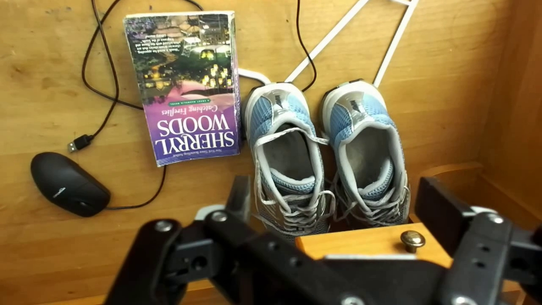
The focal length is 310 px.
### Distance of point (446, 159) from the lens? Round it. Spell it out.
Forty-nine centimetres

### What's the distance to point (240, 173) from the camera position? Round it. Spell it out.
Forty-six centimetres

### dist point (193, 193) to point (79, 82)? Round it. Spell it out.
Twenty-one centimetres

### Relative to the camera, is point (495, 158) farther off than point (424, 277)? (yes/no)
Yes

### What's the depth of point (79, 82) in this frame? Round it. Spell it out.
Thirty-eight centimetres

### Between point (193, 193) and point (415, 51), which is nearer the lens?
Point (415, 51)

